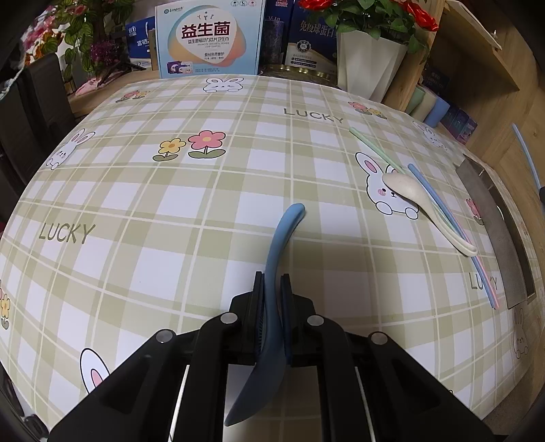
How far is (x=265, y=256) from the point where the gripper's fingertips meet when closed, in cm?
1.8

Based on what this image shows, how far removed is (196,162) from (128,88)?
0.379 metres

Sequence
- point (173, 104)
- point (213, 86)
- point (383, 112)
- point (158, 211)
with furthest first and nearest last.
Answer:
1. point (383, 112)
2. point (213, 86)
3. point (173, 104)
4. point (158, 211)

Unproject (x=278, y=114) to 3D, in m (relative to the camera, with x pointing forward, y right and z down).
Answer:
(0.256, 0.010, -0.151)

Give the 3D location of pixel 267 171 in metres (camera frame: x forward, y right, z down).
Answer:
(0.188, -0.003, -0.050)

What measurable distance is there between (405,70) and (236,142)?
0.462 m

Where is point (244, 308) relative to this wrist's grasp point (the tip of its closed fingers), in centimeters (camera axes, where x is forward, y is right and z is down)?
(-4.3, -1.2, 0.2)

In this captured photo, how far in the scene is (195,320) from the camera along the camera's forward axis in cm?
11.1

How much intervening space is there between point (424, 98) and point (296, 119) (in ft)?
1.474

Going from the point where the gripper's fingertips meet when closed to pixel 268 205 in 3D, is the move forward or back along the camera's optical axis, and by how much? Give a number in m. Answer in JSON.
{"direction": "forward", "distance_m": 0.035}

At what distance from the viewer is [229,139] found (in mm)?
211

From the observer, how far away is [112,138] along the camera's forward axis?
20.3cm

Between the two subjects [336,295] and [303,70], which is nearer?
[336,295]

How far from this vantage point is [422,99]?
37.7cm

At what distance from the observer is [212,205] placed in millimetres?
159

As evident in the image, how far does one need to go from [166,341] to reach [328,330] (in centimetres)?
6.0

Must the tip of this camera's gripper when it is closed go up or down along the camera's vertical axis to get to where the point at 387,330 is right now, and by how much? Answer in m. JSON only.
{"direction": "down", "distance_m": 0.039}

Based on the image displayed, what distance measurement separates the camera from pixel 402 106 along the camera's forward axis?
0.370m

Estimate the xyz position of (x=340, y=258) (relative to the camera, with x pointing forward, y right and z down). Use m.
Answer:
(0.146, 0.051, 0.024)

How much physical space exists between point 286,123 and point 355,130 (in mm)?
96

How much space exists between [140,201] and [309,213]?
5.63 inches

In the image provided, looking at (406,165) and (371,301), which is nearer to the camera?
(371,301)

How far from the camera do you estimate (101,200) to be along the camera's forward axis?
0.149 metres

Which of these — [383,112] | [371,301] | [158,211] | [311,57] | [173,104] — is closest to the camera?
[371,301]

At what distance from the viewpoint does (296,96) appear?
31.0cm

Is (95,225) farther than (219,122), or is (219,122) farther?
(219,122)

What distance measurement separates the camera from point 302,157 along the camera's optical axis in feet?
0.677
